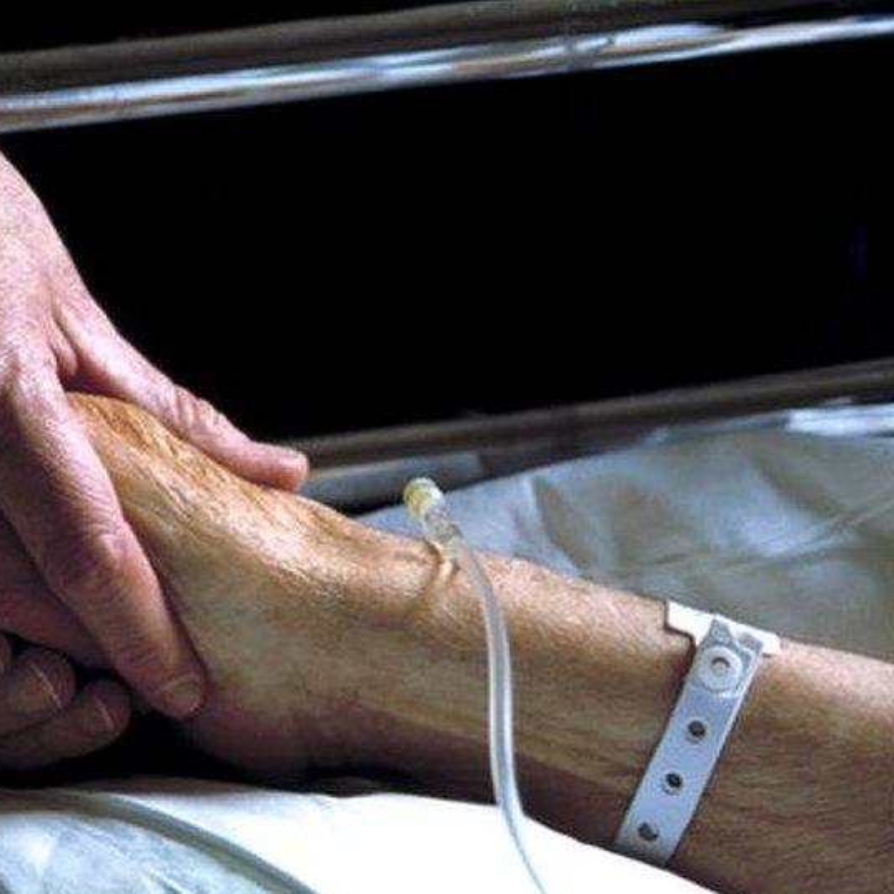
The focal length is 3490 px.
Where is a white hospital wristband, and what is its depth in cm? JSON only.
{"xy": [693, 731], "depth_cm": 96.8}
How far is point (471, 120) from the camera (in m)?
1.327
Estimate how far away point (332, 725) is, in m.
0.978
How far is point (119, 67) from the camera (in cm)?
108.8
